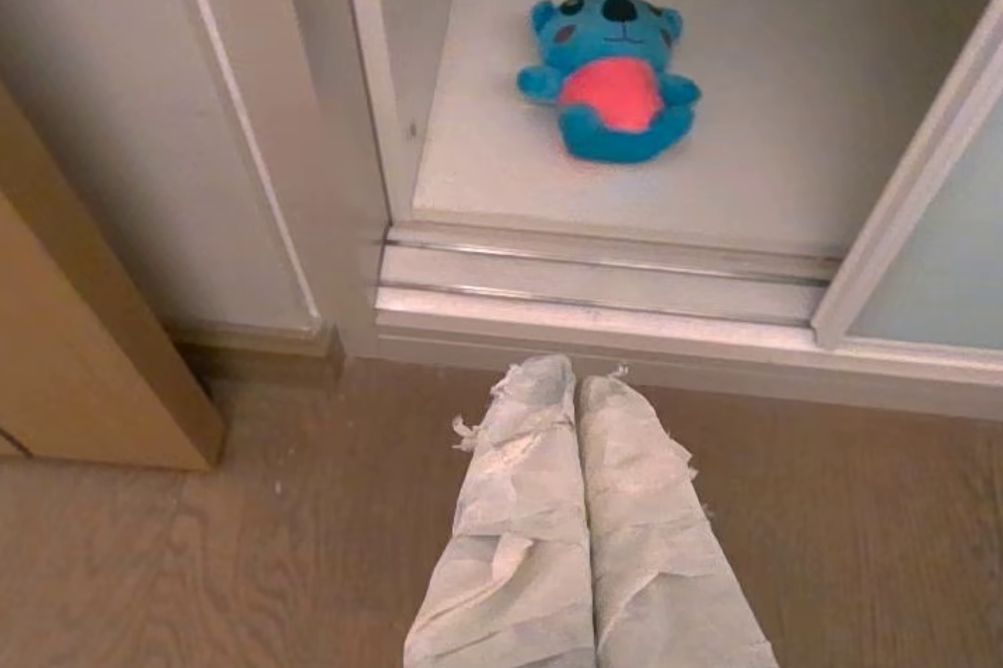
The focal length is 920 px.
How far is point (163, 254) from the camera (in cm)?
69.5
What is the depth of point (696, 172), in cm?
79.7
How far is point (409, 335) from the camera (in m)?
0.799
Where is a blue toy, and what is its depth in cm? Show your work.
Position in the image: (607, 35)
Endpoints: (526, 96), (667, 63)
Span in pixels = √((667 − 526)² + (96 − 63)²) = 145 px
True span ≈ 12.4 cm
Depth = focal length × true span ÷ span in pixels = 920 × 12.4 ÷ 145 = 78.7 cm
